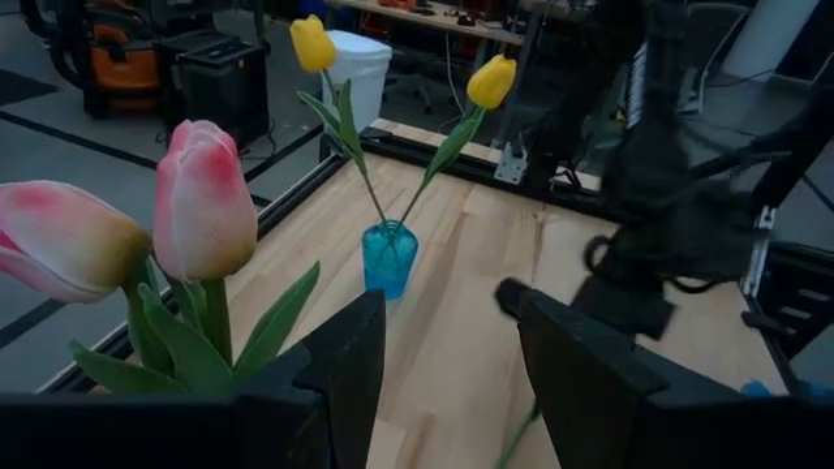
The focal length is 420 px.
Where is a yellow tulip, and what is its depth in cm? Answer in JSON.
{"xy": [490, 82], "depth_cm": 35.3}
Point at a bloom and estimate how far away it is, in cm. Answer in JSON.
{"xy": [73, 245], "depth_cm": 13.6}
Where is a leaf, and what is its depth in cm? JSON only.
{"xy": [274, 326], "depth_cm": 18.4}
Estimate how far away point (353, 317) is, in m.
0.09
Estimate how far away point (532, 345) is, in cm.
9.5
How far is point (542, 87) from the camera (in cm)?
322.3
